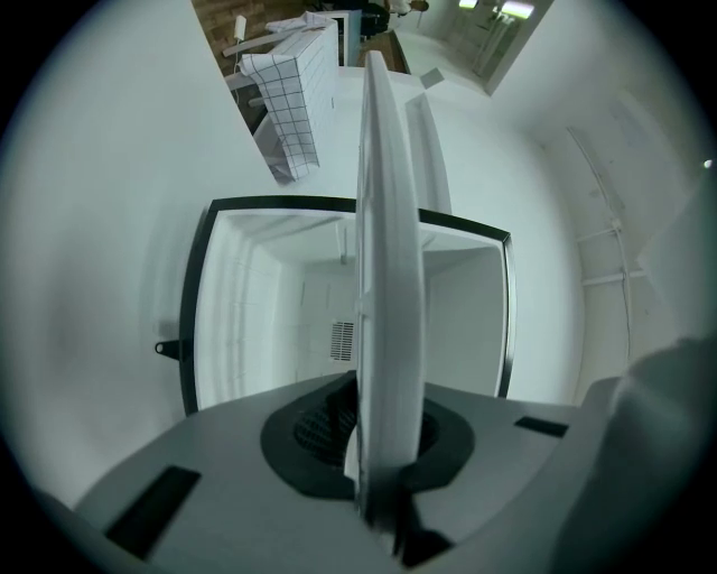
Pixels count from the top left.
straight-line distance the point at <320, 355> to the shelf at <387, 258>: 378 mm
the shelf at <387, 258> depth value: 53 mm
the point at <494, 205> vs the point at <320, 355> nearer: the point at <320, 355>
deeper object, the point at <415, 135> vs the point at <347, 324>: the point at <415, 135>
straight-line distance the point at <422, 156> to the point at <494, 205>: 621 mm
more remote of the point at <422, 156> and the point at <283, 294>: the point at <422, 156>
the point at <208, 348> depth estimate: 186 mm
